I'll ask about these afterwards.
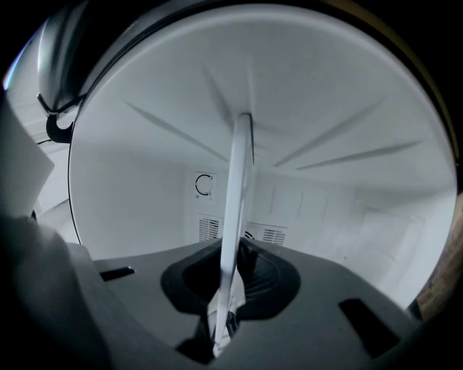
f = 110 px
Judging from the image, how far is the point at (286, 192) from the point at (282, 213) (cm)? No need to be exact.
Best guess: 5 centimeters.

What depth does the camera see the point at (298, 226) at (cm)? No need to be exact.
Depth: 24 centimeters.

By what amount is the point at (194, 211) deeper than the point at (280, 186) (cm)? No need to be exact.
Approximately 4 centimeters.

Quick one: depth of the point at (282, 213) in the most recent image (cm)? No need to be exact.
The point at (282, 213) in the most recent image sits about 25 centimeters away.

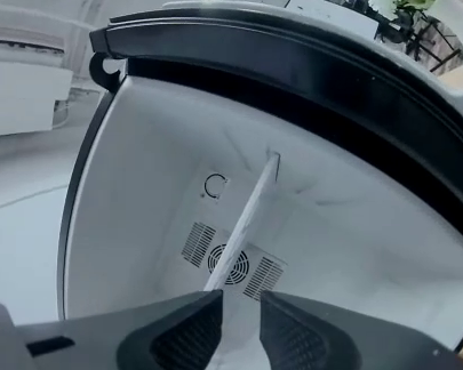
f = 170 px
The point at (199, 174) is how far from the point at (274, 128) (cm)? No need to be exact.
About 24 centimeters apart.

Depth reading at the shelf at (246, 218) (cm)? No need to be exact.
It's about 15 centimeters away.

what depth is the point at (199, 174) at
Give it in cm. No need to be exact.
That's 33 centimeters.

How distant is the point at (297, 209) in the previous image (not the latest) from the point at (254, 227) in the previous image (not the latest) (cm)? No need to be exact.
~12 centimeters

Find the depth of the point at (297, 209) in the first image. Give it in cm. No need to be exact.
About 24 centimeters.

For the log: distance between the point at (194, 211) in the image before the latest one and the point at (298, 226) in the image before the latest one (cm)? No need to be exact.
roughly 28 centimeters

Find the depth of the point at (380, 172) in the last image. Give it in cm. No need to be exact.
About 9 centimeters.

